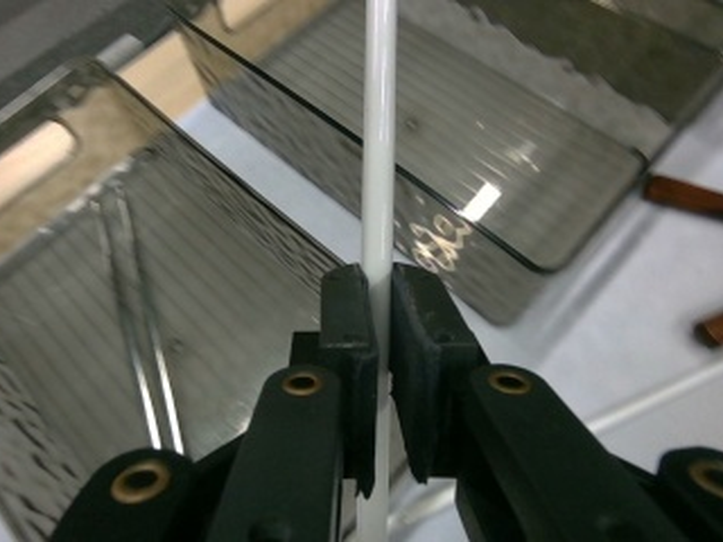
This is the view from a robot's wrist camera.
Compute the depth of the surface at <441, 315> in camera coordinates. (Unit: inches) ~3.2 inches
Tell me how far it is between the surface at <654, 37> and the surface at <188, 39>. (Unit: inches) ~9.9 inches
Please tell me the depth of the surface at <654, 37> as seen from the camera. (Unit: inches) ~10.0 inches
